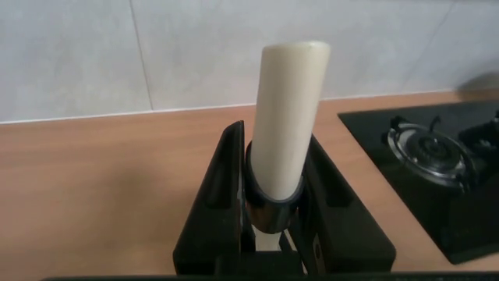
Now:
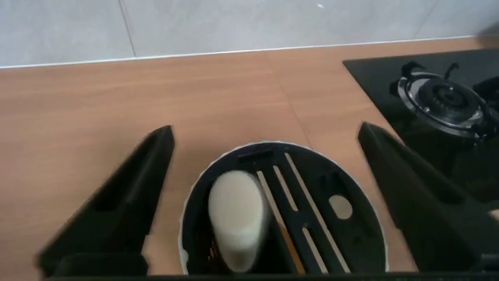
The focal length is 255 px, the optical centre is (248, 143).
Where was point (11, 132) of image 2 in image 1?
[41, 180]
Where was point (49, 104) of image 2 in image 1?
[75, 154]
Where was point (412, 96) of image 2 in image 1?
[401, 146]
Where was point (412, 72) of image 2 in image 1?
[399, 125]
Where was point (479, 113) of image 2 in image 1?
[461, 163]
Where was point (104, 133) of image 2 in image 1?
[124, 181]
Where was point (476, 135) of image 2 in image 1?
[461, 184]
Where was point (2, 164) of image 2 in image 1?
[33, 211]
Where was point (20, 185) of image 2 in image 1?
[48, 231]
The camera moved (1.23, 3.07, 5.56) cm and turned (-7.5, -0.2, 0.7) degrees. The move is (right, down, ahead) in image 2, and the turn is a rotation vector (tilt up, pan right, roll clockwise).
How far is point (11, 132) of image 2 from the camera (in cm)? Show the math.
Match in image 1: (41, 180)
Lens distortion: small
Without the rotation = (41, 180) rotated by (7.5, 0.2, -0.7) degrees = (45, 149)
Disparity in x = 45 − 11 = 34 px
Pixels from centre = 45 − 248 = -203 px
Depth = (focal length × move right − pixels from centre × move ahead) ÷ disparity = (255 × 1.23 − (-203) × 5.56) ÷ 34 = (313.65 − (-1128.68)) ÷ 34 = 1442.33 ÷ 34 = 42.4 cm
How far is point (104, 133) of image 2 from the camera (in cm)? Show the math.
Match in image 1: (124, 181)
Lens distortion: small
Without the rotation = (124, 181) rotated by (7.5, 0.2, -0.7) degrees = (127, 149)
Disparity in x = 127 − 104 = 23 px
Pixels from centre = 127 − 248 = -121 px
Depth = (focal length × move right − pixels from centre × move ahead) ÷ disparity = (255 × 1.23 − (-121) × 5.56) ÷ 23 = (313.65 − (-672.76)) ÷ 23 = 986.41 ÷ 23 = 42.9 cm
